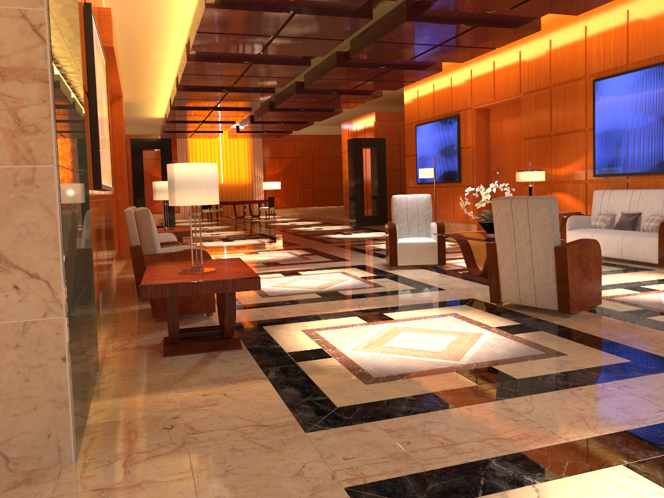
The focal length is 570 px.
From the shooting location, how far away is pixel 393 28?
8061 millimetres

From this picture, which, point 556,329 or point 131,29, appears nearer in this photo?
point 556,329

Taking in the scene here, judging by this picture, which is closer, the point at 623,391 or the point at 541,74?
the point at 623,391

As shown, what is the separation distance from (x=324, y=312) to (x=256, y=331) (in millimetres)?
794

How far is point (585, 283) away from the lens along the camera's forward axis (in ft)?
15.1

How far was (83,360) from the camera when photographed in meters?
2.73

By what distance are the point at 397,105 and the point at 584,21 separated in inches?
517

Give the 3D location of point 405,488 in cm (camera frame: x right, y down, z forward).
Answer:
(26, 93, 204)

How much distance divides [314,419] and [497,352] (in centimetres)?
150

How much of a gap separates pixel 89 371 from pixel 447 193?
10.8 m

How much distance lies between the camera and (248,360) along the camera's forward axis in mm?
3644

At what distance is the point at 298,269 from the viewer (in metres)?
7.81

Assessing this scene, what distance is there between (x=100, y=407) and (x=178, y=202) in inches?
54.2

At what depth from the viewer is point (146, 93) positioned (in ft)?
57.7

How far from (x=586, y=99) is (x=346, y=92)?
6.03 meters

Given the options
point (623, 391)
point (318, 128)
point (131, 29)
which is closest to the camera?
point (623, 391)

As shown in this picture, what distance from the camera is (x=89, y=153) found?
437cm

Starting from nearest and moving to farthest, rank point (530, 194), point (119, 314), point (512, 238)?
1. point (512, 238)
2. point (119, 314)
3. point (530, 194)

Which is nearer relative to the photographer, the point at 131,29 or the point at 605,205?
the point at 605,205

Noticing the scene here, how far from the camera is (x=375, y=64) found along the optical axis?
10660mm

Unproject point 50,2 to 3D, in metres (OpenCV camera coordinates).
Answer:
(-1.10, -0.87, 2.25)

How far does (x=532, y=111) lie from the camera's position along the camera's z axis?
10.0 metres

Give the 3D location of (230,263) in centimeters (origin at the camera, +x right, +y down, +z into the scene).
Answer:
(-77, 28, 433)
